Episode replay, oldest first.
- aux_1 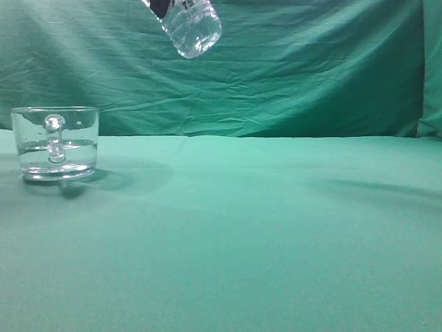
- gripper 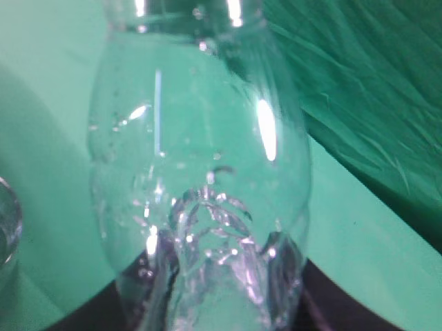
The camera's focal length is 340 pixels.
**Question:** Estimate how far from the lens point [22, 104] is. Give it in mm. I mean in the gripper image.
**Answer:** 310 mm from the camera.

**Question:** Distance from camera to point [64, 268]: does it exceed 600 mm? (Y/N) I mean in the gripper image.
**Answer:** N.

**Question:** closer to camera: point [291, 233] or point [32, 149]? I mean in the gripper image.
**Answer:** Should be point [32, 149].

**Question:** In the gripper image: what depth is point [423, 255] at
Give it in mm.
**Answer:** Roughly 425 mm.

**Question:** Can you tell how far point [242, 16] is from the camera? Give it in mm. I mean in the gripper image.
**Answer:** The camera is 458 mm from point [242, 16].

